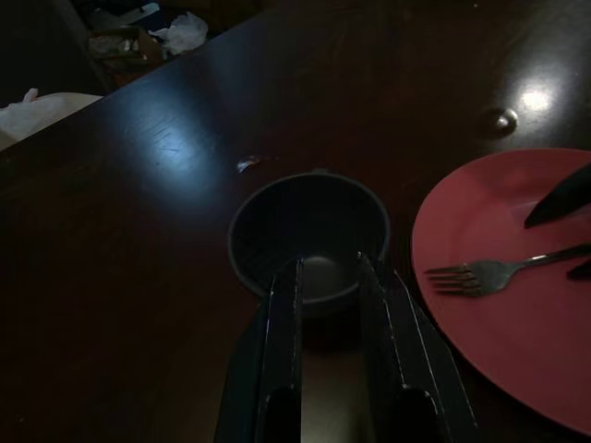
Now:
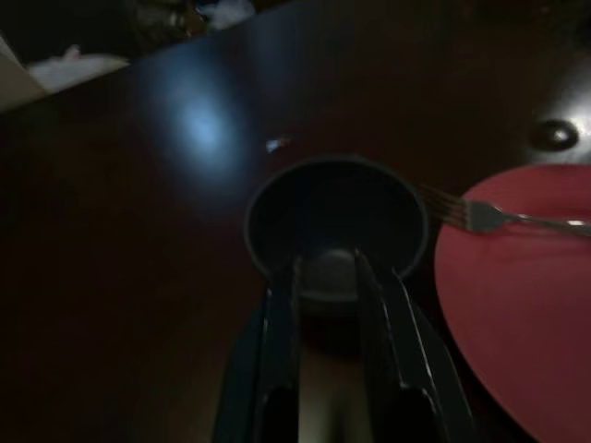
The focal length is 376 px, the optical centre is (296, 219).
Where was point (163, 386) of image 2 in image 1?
[175, 404]
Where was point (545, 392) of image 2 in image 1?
[508, 354]
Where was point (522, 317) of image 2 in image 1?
[484, 292]
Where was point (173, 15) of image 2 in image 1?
[126, 40]
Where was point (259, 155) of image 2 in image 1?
[232, 175]
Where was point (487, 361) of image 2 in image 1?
[457, 335]
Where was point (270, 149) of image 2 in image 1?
[241, 168]
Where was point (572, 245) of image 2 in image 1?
[520, 221]
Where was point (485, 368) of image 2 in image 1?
[455, 342]
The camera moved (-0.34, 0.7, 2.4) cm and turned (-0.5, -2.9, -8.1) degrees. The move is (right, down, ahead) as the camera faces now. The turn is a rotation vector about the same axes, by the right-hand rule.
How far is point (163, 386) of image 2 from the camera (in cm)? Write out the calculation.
In image 1: (175, 404)
Lens distortion: small
Corrected for the turn = (175, 404) rotated by (0.5, 2.9, 8.1) degrees = (172, 380)
Disparity in x = 172 - 163 = 9 px, too small to triangulate
Depth ~ 22.1 cm
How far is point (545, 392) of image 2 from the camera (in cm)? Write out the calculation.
In image 1: (508, 354)
Lens distortion: small
Corrected for the turn = (508, 354) rotated by (0.5, 2.9, 8.1) degrees = (511, 385)
Disparity in x = 511 - 545 = -34 px
Pixels from centre = 511 - 296 = 215 px
Depth = (focal length * move right - pixels from centre * move ahead) / disparity = (376 * (-0.34) - 215 * 2.4) / (-34) = (-127.84 - 516) / (-34) = -643.84 / (-34) = 18.9 cm
